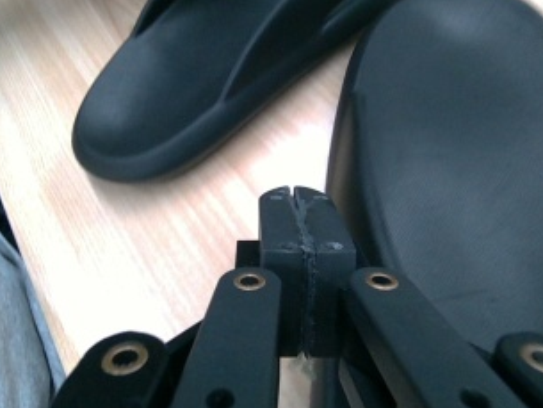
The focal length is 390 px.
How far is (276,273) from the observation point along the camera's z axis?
80mm

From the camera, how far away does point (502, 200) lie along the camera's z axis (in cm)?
13.7

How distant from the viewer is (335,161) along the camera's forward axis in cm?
17.2

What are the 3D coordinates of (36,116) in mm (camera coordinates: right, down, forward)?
(-153, -57, 245)

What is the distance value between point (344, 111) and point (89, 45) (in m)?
0.195

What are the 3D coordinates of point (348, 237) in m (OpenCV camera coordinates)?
(0.016, 0.007, 0.082)

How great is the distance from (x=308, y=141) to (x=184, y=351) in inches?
5.53

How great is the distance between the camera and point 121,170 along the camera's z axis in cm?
18.0

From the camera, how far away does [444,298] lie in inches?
4.77

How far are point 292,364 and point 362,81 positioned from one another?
12.0 cm

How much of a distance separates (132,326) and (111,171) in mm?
73

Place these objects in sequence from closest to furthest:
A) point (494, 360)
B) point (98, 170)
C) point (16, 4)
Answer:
1. point (494, 360)
2. point (98, 170)
3. point (16, 4)

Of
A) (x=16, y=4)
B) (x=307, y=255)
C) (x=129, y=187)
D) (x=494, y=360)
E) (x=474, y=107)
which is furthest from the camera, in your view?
(x=16, y=4)

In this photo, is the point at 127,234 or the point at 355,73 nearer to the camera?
the point at 355,73

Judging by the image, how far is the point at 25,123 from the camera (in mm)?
245

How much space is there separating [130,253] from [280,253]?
132 millimetres

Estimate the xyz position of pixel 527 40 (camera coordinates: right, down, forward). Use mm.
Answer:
(110, -70, 167)

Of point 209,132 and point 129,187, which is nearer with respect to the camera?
point 209,132

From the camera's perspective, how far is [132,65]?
204 mm

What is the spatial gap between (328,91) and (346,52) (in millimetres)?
27

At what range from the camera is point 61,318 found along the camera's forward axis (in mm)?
184

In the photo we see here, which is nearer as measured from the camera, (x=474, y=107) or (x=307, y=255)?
(x=307, y=255)

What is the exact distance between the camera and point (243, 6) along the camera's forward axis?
0.202 metres
